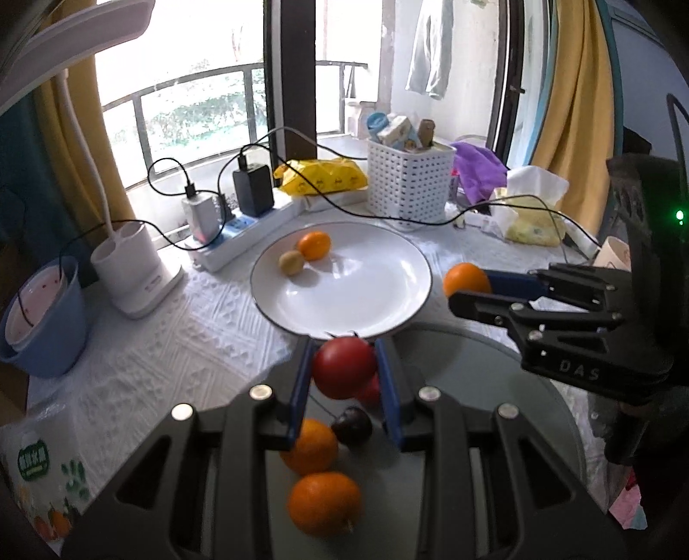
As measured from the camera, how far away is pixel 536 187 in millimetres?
314

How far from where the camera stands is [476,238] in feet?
1.138

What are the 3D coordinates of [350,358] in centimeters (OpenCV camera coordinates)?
(0.3, 3.3, 10.7)

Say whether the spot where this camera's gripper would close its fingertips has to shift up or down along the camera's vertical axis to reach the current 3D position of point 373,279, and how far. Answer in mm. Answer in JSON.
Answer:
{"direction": "up", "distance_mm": 34}

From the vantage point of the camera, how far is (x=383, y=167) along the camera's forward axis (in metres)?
0.329

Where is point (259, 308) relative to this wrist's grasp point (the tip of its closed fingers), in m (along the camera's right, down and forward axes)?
(-0.069, -0.010, 0.083)

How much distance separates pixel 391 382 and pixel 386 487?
115 millimetres

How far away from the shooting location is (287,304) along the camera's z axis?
0.823 ft

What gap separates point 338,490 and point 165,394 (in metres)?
0.167

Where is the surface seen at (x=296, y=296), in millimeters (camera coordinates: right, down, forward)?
(-47, 18, 262)

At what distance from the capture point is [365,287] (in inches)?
10.64

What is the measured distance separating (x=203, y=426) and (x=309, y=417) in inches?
4.92

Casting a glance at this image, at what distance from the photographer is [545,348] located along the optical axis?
83mm

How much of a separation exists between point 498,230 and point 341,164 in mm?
267

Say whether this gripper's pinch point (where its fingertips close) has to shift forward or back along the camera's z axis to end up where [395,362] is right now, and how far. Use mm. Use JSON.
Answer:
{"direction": "back", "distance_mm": 36}

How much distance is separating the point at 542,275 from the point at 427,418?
0.475ft

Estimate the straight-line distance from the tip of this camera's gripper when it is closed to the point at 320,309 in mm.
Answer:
121

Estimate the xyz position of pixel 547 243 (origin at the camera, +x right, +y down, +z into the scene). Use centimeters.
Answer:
(32.8, -5.6, 32.7)

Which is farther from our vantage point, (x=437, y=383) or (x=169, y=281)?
(x=169, y=281)

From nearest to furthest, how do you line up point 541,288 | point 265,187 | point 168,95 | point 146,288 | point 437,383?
point 541,288 → point 437,383 → point 146,288 → point 265,187 → point 168,95

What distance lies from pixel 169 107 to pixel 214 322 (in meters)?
1.742

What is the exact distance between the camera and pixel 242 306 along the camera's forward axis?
260 mm

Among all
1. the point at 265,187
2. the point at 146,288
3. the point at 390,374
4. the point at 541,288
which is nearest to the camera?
the point at 390,374

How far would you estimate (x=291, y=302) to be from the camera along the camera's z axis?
0.256 metres

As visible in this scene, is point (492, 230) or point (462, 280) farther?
point (492, 230)

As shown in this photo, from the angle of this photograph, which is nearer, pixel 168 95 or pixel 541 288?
pixel 541 288

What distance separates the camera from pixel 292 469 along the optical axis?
0.419 feet
